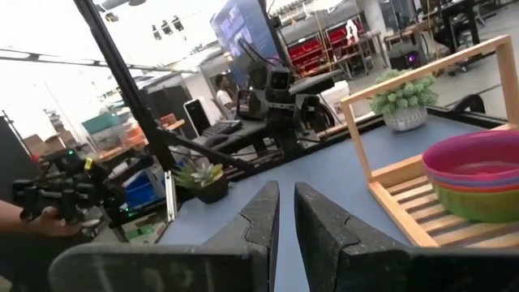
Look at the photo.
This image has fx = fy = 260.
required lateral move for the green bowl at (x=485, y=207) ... Right
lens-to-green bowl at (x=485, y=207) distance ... 273 mm
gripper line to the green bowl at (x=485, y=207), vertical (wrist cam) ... 100 mm down
